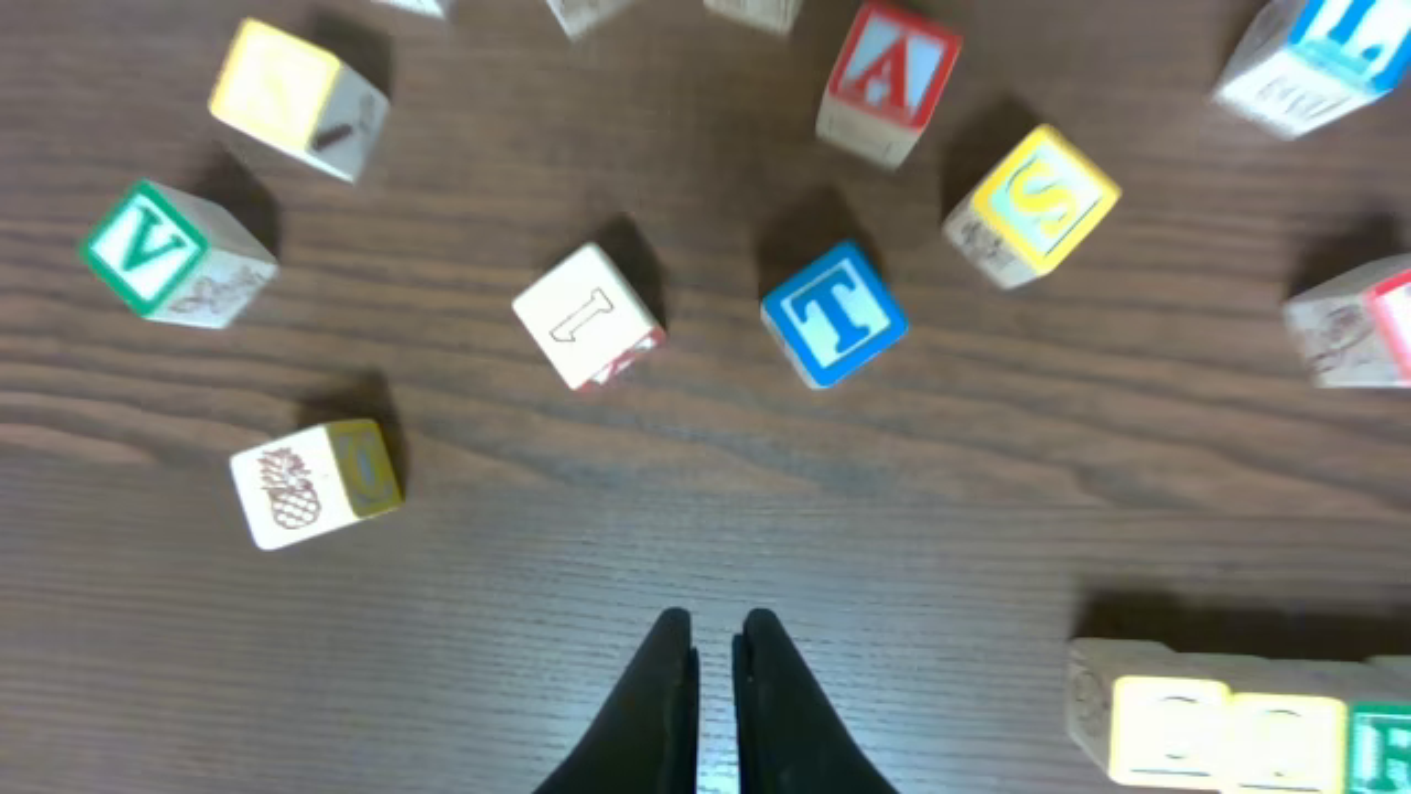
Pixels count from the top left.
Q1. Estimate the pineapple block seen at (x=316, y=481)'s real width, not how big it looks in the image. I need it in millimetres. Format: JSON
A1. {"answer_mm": 29}

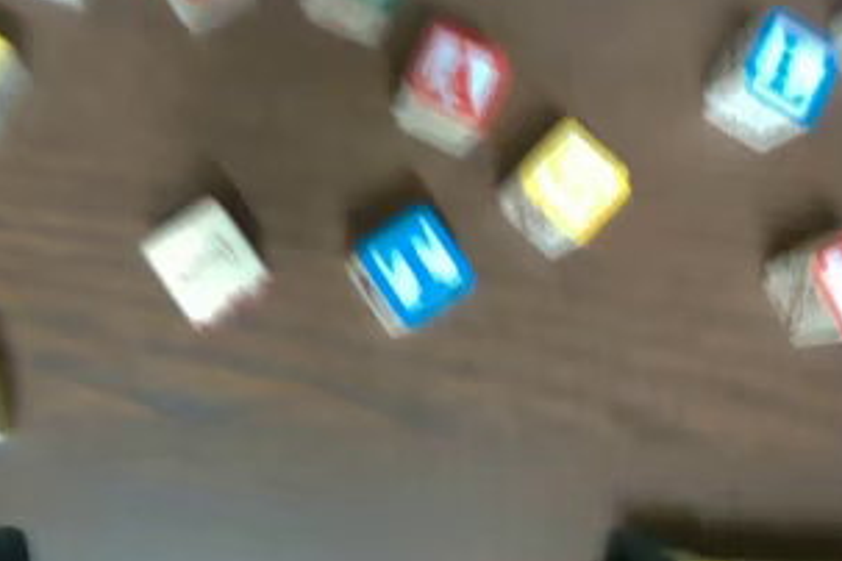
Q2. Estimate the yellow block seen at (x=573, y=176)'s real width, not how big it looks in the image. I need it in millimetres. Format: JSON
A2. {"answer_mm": 37}

